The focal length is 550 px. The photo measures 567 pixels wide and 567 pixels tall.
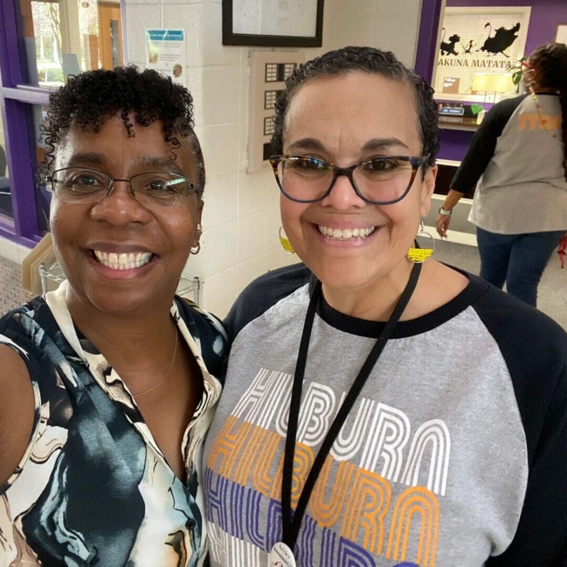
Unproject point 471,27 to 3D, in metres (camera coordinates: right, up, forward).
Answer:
(2.74, 3.73, 8.01)

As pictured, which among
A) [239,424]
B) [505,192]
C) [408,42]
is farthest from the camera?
[505,192]

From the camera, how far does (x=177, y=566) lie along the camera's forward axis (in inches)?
41.6

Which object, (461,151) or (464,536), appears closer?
(464,536)

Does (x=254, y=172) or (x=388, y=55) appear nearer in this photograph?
(x=388, y=55)

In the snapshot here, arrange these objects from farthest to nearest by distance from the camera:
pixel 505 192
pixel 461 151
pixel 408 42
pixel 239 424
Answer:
pixel 461 151 → pixel 505 192 → pixel 408 42 → pixel 239 424

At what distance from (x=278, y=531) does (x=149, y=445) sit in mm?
290

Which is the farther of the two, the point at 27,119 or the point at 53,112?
the point at 27,119

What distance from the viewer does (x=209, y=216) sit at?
245 cm

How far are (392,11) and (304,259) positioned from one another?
6.55 ft

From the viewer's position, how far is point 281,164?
1.07m

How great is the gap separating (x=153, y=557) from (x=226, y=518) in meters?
0.16

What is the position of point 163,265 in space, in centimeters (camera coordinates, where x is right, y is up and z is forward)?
(-24, 3, 109)

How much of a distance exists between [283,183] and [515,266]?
2.42 metres

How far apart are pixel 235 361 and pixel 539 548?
69 cm

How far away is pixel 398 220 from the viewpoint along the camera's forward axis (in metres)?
1.02

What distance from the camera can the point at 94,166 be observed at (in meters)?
1.01

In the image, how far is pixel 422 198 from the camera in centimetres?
108

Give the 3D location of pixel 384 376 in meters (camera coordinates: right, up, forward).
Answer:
(0.19, -0.17, 1.01)

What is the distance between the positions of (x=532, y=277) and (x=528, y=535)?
7.69ft

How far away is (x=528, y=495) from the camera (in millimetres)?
946

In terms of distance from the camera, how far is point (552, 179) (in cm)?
303

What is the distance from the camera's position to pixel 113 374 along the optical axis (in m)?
1.04
